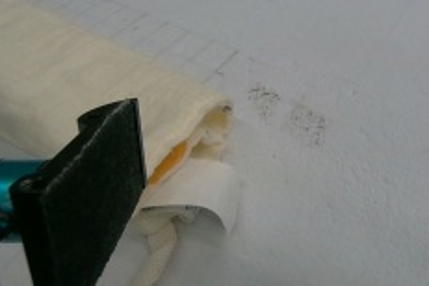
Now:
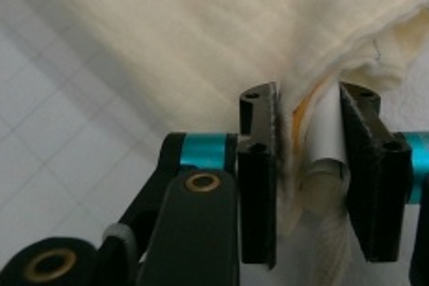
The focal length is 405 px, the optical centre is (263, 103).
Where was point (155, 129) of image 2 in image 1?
hidden
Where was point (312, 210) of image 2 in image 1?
[132, 239]
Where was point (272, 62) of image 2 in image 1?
hidden
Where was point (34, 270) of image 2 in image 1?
on the gripper
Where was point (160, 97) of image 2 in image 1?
hidden
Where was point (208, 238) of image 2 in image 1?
on the gripper
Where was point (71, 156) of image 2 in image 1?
out of view
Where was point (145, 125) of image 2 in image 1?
hidden
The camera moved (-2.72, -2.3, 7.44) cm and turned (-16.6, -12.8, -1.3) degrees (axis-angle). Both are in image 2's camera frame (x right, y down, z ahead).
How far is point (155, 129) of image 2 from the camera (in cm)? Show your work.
Same point in image 1: hidden, so can't triangulate
Depth ≈ 11.9 cm
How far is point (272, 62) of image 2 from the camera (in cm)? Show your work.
Same point in image 1: hidden, so can't triangulate
Depth ≈ 10.6 cm
